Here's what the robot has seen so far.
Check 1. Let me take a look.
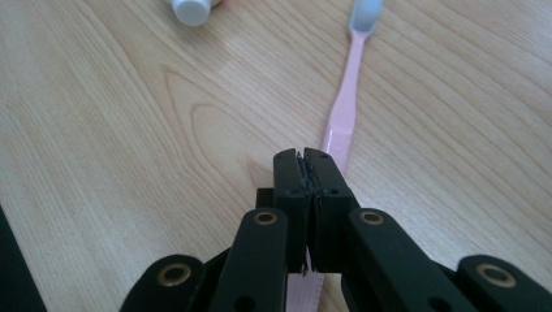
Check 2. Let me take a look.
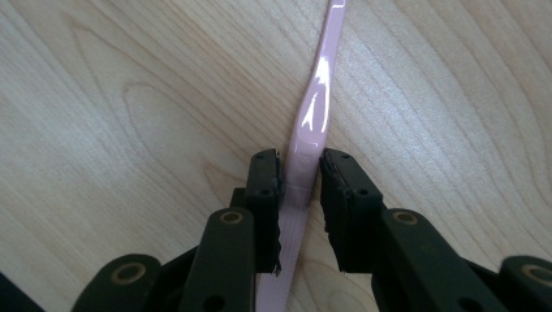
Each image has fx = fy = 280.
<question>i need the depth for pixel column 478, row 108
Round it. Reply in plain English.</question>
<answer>Relative to the camera, pixel column 478, row 108 sits at a depth of 11 cm.</answer>
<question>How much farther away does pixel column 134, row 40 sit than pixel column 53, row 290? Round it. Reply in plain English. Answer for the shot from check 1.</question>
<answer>Taking pixel column 53, row 290 as the reference, pixel column 134, row 40 is farther away by 4 cm.</answer>
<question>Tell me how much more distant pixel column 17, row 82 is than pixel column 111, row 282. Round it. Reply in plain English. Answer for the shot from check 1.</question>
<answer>Measured from the camera, pixel column 17, row 82 sits behind pixel column 111, row 282 by 4 cm.</answer>
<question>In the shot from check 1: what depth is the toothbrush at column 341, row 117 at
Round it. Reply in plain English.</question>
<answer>The toothbrush at column 341, row 117 sits 13 cm from the camera.</answer>
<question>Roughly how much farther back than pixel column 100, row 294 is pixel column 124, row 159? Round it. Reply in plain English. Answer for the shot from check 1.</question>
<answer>From the viewpoint, pixel column 124, row 159 is farther than pixel column 100, row 294 by approximately 2 cm.</answer>
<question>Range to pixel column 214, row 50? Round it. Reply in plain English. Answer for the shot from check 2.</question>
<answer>The depth of pixel column 214, row 50 is 11 cm.</answer>
